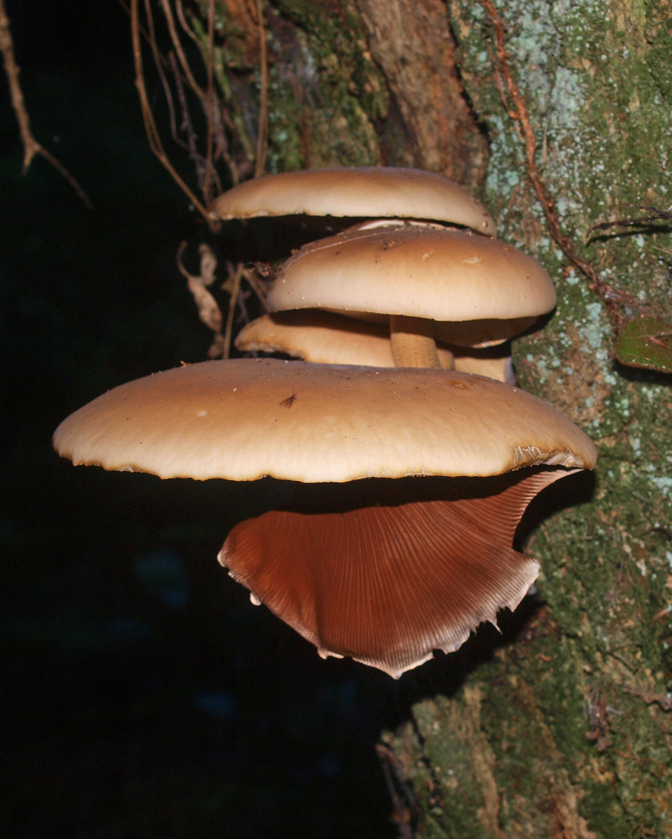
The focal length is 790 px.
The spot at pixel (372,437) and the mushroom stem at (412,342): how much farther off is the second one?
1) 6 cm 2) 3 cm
1)
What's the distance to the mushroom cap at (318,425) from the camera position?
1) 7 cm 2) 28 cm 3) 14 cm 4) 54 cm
3)
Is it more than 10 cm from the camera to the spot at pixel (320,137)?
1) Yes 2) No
1)
